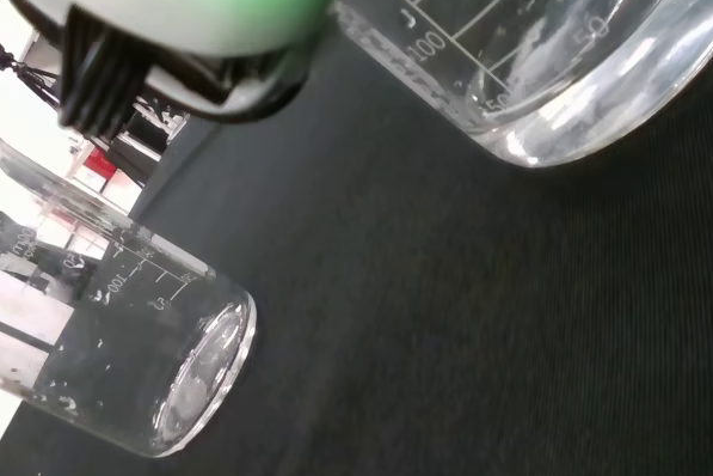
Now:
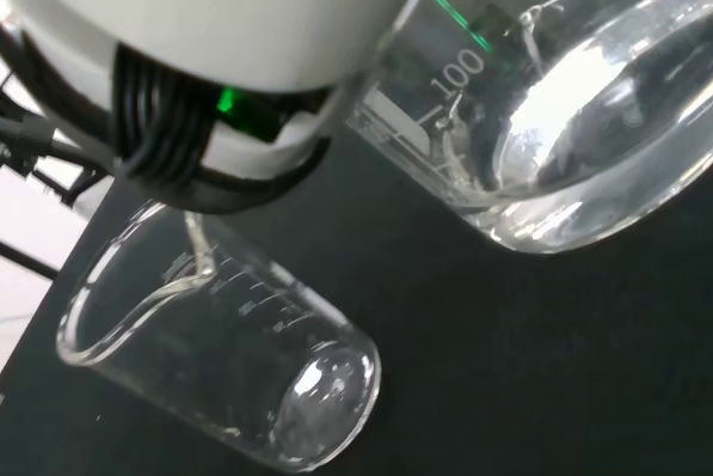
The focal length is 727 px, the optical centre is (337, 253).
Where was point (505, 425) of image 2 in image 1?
[352, 321]
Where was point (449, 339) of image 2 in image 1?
[316, 262]
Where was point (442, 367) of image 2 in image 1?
[307, 292]
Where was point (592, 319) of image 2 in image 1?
[438, 179]
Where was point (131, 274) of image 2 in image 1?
out of view
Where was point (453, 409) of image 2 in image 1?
[309, 328]
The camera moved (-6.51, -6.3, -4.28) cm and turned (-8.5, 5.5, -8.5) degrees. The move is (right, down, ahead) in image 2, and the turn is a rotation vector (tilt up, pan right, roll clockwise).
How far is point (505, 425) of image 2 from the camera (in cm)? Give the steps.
Match in image 1: (352, 321)
Lens distortion: small
With the camera's turn undone = (352, 321) rotated by (8.5, -5.5, 8.5) degrees = (280, 210)
Shift in x = 280 - 505 = -225 px
Pixels from centre = 280 - 337 = -57 px
Depth = (focal length · move right - pixels from centre · move ahead) / shift = (727 · (-6.51) - (-57) · (-4.28)) / (-225) = (-4732.77 - 243.96) / (-225) = -4976.73 / (-225) = 22.1 cm
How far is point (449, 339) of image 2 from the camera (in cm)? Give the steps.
Match in image 1: (316, 262)
Lens distortion: small
With the camera's turn undone = (316, 262) rotated by (8.5, -5.5, 8.5) degrees = (252, 145)
Shift in x = 252 - 449 = -197 px
Pixels from centre = 252 - 337 = -85 px
Depth = (focal length · move right - pixels from centre · move ahead) / shift = (727 · (-6.51) - (-85) · (-4.28)) / (-197) = (-4732.77 - 363.8) / (-197) = -5096.57 / (-197) = 25.9 cm
